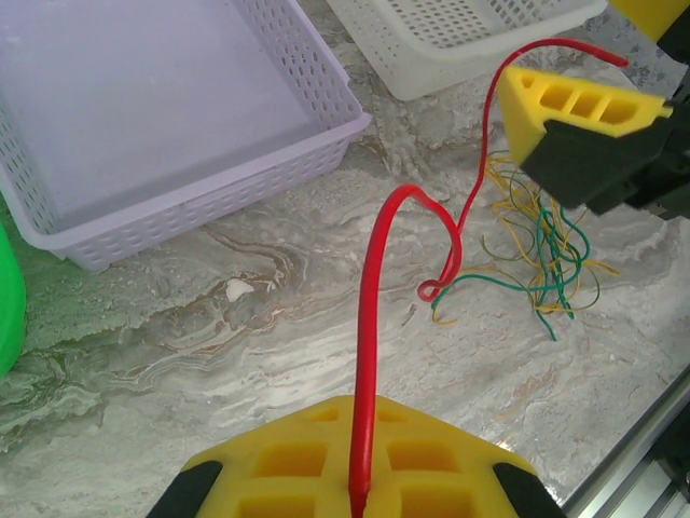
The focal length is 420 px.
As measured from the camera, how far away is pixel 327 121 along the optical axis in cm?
39.3

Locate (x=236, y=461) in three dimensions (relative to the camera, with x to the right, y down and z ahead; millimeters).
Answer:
(-17, 31, 64)

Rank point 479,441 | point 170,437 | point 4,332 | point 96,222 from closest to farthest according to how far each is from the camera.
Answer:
1. point 479,441
2. point 4,332
3. point 96,222
4. point 170,437

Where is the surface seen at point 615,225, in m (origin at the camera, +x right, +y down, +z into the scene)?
(0.293, -0.038, 0.464)

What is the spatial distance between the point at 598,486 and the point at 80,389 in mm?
419

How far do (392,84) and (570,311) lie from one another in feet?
0.94

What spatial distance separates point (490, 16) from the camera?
526mm

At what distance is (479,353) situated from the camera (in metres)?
0.37

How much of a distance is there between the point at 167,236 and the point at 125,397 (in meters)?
0.12

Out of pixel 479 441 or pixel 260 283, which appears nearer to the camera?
pixel 479 441

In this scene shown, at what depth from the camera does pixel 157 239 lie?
13.13 inches

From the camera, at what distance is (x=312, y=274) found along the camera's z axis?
14.42 inches

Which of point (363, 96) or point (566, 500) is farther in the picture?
point (363, 96)

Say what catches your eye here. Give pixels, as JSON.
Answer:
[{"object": "red cable", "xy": [372, 324]}]

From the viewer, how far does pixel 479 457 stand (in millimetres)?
64

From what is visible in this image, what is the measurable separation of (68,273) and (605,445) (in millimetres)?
470

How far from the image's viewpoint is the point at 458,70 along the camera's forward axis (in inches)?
16.92

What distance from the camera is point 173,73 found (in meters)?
0.41
